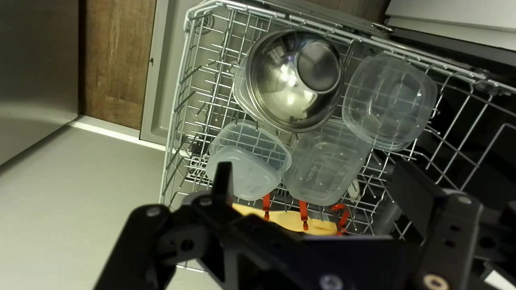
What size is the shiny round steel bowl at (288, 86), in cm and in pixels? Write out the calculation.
Real size ≈ 18.1 cm
Edge pixels: (240, 64), (338, 93)
Size in pixels = √((338 - 240)² + (93 - 64)²) = 102 px
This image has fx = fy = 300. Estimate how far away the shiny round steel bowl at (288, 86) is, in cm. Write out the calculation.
Distance from the camera = focal length × real size / size in pixels = 300 × 18.1 / 102 = 53.2 cm
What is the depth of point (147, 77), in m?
1.196
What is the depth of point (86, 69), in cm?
131.3
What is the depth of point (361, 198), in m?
0.725
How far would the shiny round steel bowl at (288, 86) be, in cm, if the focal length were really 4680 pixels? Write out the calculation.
Distance from the camera = focal length × real size / size in pixels = 4680 × 18.1 / 102 = 830.5 cm
